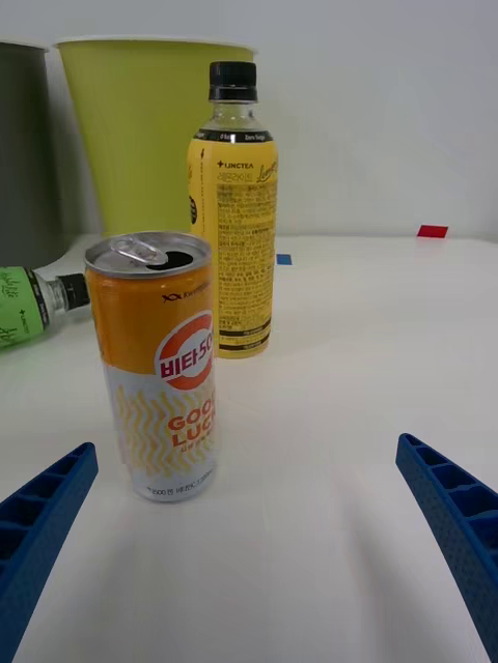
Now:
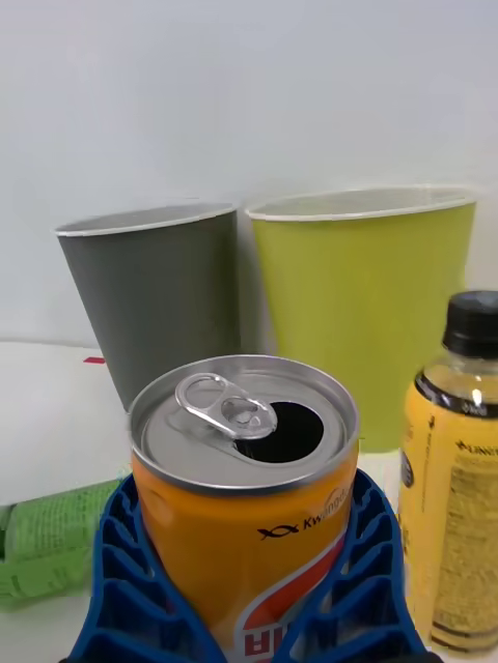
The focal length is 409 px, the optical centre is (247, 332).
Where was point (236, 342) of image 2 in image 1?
[55, 197]
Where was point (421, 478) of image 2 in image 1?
[200, 205]
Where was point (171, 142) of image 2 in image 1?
out of view
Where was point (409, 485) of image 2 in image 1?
[195, 220]
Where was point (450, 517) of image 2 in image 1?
[220, 229]
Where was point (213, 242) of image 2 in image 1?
[20, 74]
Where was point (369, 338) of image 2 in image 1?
[173, 163]
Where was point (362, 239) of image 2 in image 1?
[160, 63]
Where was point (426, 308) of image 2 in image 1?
hidden
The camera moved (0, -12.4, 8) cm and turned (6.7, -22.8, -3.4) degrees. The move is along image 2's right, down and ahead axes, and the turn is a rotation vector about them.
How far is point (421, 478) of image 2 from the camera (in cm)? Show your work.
Same point in image 1: (200, 205)
Lens distortion: small
Without the rotation = (200, 205) rotated by (-6.7, 22.8, 3.4) degrees = (372, 255)
Parallax in y = 255 - 478 = -223 px
Pixels from centre = 255 - 332 = -77 px
Depth = (focal length · move down - pixels from centre · move ahead) / parallax = (409 · (-12.4) - (-77) · 8) / (-223) = (-5071.6 - (-616)) / (-223) = -4455.6 / (-223) = 20.0 cm
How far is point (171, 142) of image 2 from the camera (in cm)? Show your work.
Same point in image 1: out of view, so can't triangulate
Estimated depth ≈ 49.7 cm
